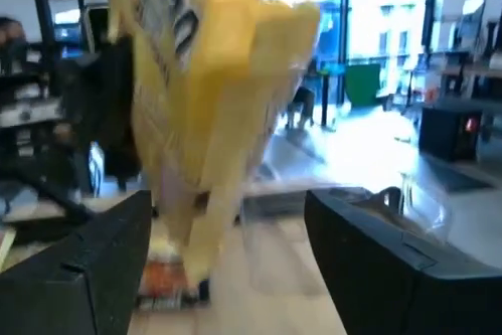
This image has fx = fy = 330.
Tool tip up/down in camera frame to the packet at (223, 38) = up
